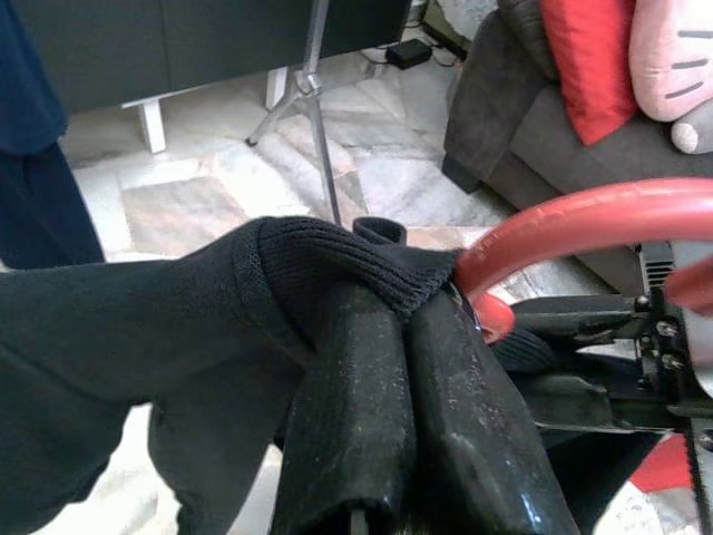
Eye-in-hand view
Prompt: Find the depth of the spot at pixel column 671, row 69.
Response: The distance from the camera to the spot at pixel column 671, row 69 is 0.870 meters.

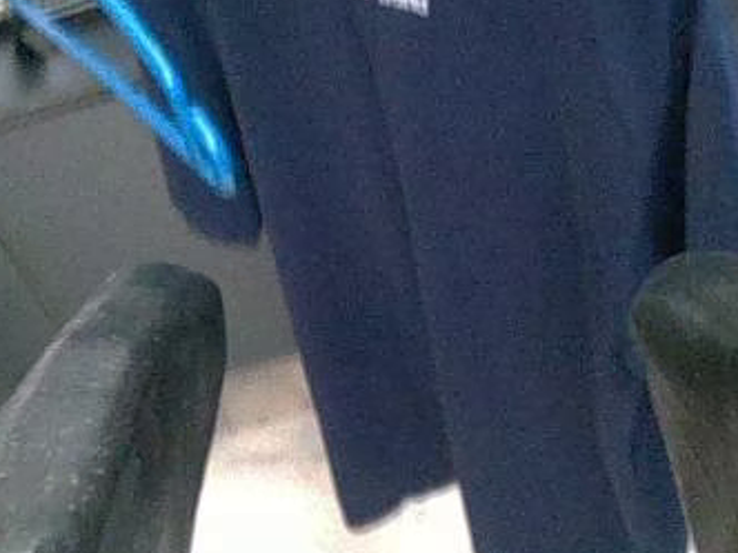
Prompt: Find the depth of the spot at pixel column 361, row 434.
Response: The distance from the camera to the spot at pixel column 361, row 434 is 0.790 meters.

